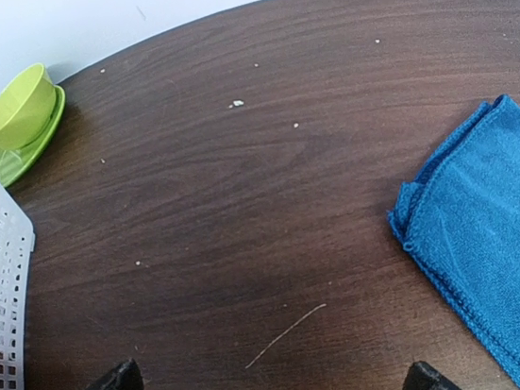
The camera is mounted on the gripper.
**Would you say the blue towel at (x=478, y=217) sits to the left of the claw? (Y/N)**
N.

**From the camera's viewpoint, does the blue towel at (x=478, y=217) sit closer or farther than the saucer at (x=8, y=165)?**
closer

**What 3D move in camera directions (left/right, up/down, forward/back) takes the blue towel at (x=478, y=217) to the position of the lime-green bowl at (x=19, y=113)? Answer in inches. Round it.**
15 to the left; 4 up; 3 forward

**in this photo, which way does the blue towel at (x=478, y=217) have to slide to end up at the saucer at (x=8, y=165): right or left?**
left

